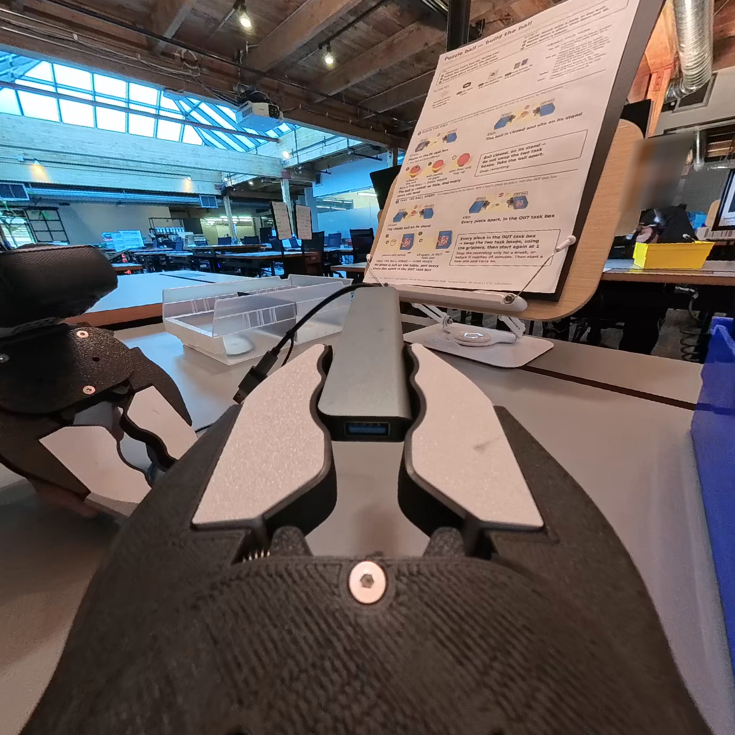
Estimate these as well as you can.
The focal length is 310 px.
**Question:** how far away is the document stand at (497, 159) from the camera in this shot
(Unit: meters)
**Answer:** The document stand at (497, 159) appears at a camera distance of 0.422 metres.

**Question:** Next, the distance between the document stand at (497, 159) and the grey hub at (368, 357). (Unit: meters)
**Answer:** Taking depth into account, the document stand at (497, 159) and the grey hub at (368, 357) are 0.450 metres apart.

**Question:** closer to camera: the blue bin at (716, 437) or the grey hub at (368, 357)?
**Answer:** Of the blue bin at (716, 437) and the grey hub at (368, 357), nearest the camera position is the grey hub.

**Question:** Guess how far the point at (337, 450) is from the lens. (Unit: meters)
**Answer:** The point at (337, 450) appears at a camera distance of 0.275 metres.

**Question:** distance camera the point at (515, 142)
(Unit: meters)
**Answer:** The distance from the camera to the point at (515, 142) comes out to 0.412 metres.

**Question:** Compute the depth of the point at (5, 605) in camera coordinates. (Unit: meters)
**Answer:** As far as I can tell, the point at (5, 605) is 0.163 metres from the camera.

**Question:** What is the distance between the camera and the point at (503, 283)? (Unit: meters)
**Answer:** The image puts the point at (503, 283) at a depth of 0.381 metres.

